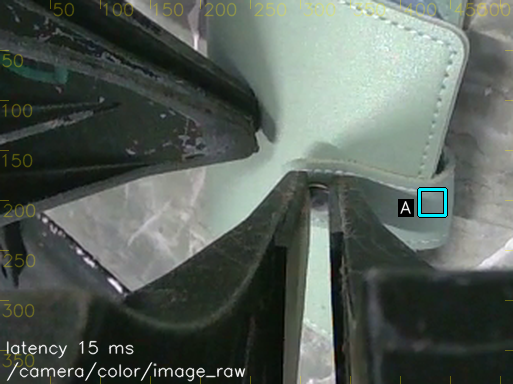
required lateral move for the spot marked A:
right
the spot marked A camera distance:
14.5 centimeters
